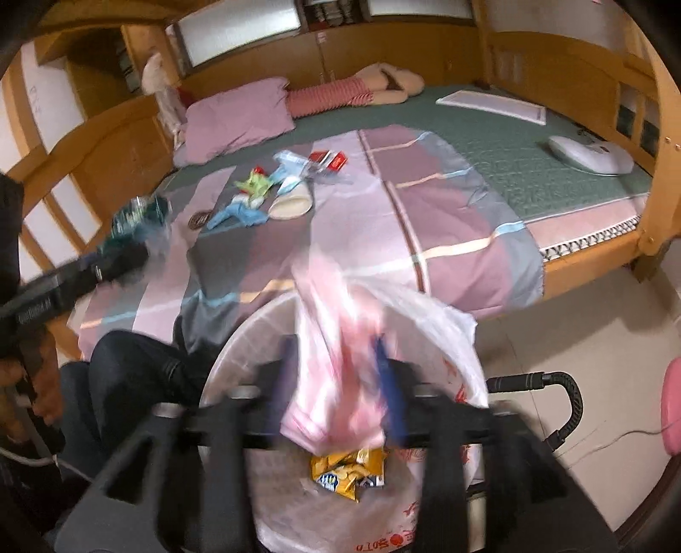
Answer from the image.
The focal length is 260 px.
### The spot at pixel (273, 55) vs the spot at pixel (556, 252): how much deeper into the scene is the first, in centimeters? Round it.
76 centimetres

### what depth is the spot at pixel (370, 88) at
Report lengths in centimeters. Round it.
101 centimetres

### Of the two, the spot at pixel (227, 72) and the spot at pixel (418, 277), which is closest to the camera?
The spot at pixel (418, 277)

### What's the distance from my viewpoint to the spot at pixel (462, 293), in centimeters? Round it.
33 centimetres

